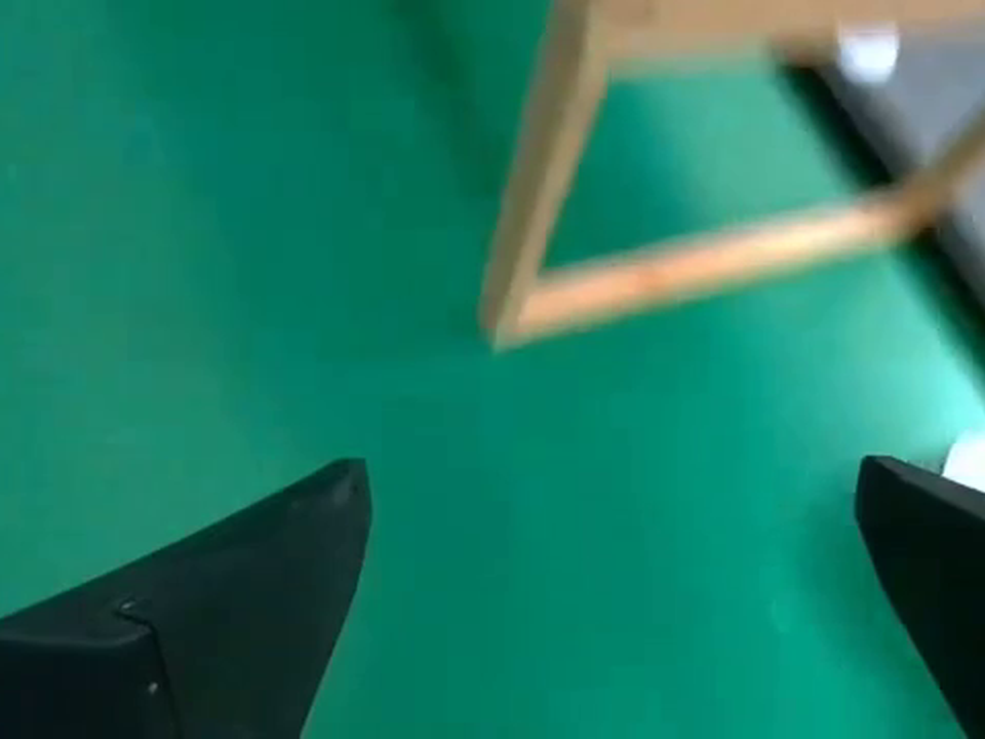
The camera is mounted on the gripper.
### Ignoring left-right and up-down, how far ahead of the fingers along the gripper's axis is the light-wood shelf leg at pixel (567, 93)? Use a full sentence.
Along the gripper's pointing direction, the light-wood shelf leg at pixel (567, 93) lies ahead of the fingertips by 8.2 cm.

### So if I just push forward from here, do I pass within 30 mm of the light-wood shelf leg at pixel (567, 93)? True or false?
false

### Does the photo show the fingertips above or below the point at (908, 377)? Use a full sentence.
In the photo, the fingertips are below the point at (908, 377).

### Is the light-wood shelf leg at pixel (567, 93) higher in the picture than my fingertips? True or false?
True.

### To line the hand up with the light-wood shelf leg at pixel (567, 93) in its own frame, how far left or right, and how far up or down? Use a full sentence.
The sideways and vertical offset from the gripper's axis to the light-wood shelf leg at pixel (567, 93) is 0.7 cm to the left and 6.2 cm up.

